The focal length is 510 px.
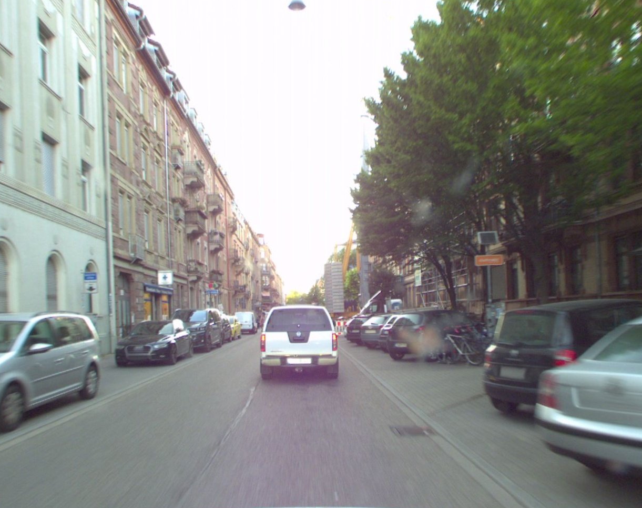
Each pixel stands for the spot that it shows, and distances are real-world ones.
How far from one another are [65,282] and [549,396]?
657 inches

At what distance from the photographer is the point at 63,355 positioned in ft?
26.8

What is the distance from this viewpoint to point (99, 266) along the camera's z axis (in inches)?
791

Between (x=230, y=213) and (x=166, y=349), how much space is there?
149 feet

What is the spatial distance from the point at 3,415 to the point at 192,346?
12435mm

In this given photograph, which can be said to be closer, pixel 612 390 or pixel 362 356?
pixel 612 390

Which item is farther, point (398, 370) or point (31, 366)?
point (398, 370)

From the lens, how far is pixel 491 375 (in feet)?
23.6

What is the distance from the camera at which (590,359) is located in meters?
4.36

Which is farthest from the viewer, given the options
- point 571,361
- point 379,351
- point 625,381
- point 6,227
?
point 379,351

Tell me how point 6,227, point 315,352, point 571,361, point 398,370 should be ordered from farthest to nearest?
point 6,227, point 398,370, point 315,352, point 571,361

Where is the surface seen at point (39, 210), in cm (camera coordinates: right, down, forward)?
(-878, -127, 1563)

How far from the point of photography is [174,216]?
106 ft

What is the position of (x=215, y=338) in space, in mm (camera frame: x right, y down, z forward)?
(-4819, 3785, 22356)

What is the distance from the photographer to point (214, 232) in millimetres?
45752

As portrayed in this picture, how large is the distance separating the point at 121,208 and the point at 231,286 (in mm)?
35057

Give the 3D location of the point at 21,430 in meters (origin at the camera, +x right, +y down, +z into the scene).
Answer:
(-4.05, 2.33, 6.45)

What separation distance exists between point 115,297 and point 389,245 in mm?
12141

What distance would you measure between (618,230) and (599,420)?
60.8ft

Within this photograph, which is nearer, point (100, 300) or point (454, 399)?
point (454, 399)

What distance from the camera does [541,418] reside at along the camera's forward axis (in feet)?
13.7

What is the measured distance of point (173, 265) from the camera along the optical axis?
1244 inches

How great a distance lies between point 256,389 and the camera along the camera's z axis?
33.3ft
